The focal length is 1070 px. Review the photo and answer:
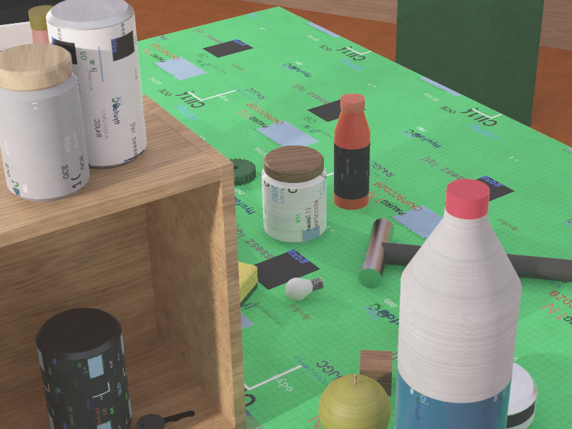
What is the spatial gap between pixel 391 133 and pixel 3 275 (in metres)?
0.712

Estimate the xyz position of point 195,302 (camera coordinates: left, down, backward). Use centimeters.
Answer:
(8.3, 8.1, -97.3)

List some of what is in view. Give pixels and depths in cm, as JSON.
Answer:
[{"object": "jar", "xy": [41, 123], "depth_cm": 76.0}]

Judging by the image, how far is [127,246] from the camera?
1025 millimetres

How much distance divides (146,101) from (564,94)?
2719 millimetres

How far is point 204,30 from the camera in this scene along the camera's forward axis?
189.3 cm

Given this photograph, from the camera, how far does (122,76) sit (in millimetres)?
808

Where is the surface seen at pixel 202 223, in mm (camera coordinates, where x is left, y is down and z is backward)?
(71, 8, -905)

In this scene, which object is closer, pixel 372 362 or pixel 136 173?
pixel 136 173

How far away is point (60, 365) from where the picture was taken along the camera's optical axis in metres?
0.902

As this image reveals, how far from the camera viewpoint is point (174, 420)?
984 mm

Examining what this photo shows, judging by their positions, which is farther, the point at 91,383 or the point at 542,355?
the point at 542,355

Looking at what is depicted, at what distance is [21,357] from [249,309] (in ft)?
0.847

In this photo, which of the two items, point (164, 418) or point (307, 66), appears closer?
point (164, 418)

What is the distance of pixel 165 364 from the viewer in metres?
1.060

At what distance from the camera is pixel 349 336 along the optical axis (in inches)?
43.81

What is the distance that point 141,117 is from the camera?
2.770 feet

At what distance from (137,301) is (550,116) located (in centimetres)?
248.0
